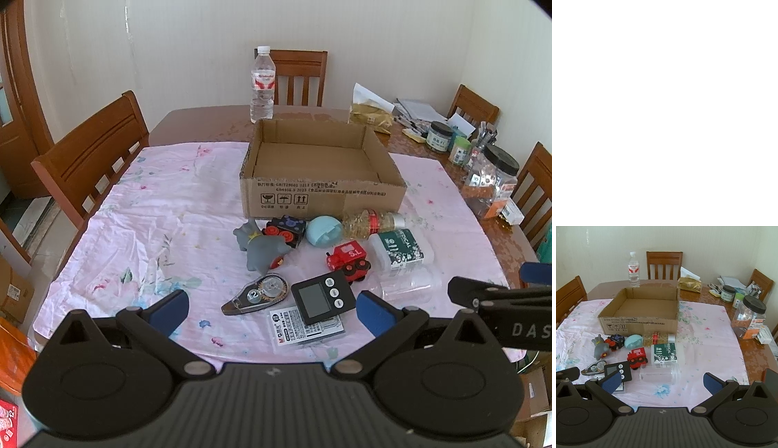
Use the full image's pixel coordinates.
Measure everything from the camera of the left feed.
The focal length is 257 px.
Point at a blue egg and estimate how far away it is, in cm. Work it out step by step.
Pixel: (324, 231)
Edges: (304, 232), (342, 232)
Span in pixels = 342 - 304 = 38 px
Real span ≈ 5.5 cm
Distance = focal length × real span / span in pixels = 257 × 5.5 / 38 = 37.2 cm
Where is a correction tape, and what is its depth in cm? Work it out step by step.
Pixel: (257, 298)
Edges: (223, 313), (286, 281)
Span in pixels = √((286 - 223)² + (313 - 281)²) = 71 px
Real span ≈ 8.7 cm
Distance = focal length × real span / span in pixels = 257 × 8.7 / 71 = 31.5 cm
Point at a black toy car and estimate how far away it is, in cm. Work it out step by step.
Pixel: (286, 229)
Edges: (269, 221), (303, 236)
Span in pixels = √((303 - 269)² + (236 - 221)²) = 37 px
Real span ≈ 5.3 cm
Distance = focal length × real span / span in pixels = 257 × 5.3 / 37 = 36.8 cm
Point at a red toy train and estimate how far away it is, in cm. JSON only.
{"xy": [349, 262], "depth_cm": 31.7}
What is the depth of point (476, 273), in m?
0.33
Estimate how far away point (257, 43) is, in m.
1.11
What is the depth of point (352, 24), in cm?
99.0
